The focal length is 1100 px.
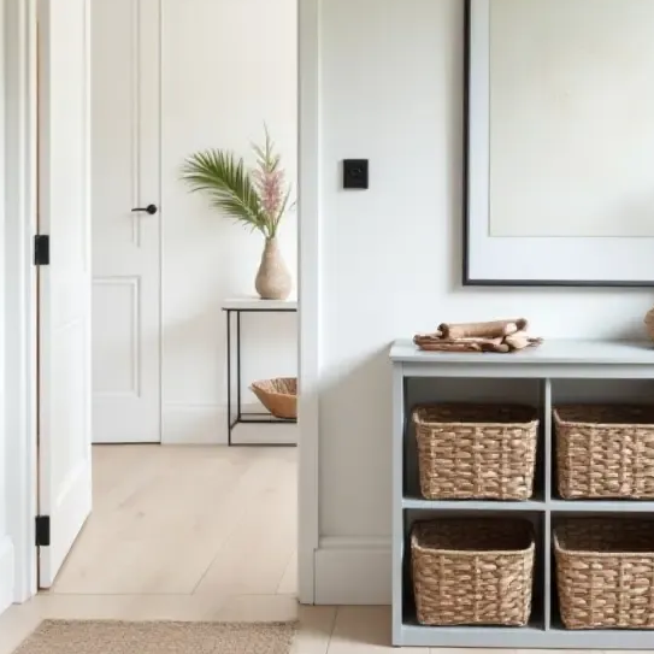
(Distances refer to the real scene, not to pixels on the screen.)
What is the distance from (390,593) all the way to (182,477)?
186 centimetres

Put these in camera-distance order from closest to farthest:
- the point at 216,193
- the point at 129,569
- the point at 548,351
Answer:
the point at 548,351 → the point at 129,569 → the point at 216,193

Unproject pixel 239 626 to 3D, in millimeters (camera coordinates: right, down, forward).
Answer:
(-230, 796, 3014)

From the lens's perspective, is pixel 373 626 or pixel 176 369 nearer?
pixel 373 626

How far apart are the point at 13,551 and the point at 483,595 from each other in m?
1.34

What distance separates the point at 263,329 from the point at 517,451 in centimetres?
280

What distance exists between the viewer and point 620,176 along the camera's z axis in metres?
3.00

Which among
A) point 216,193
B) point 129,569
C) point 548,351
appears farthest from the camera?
point 216,193

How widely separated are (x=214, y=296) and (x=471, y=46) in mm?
2708

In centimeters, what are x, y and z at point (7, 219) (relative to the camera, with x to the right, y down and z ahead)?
(-89, -30, 314)

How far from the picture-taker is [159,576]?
136 inches

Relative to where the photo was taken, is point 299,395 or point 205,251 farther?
point 205,251

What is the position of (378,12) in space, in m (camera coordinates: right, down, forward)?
(0.14, -0.88, 3.01)

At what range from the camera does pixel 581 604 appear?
2809mm

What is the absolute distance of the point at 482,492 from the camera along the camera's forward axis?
111 inches

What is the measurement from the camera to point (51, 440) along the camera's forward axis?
3.38 meters

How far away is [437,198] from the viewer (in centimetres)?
306

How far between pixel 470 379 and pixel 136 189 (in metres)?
2.77

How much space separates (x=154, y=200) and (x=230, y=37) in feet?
2.89

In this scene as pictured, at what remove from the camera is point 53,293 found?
337 centimetres

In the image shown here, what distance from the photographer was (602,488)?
9.12ft

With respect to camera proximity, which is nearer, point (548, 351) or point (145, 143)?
point (548, 351)

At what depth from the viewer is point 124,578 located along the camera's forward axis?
3439mm
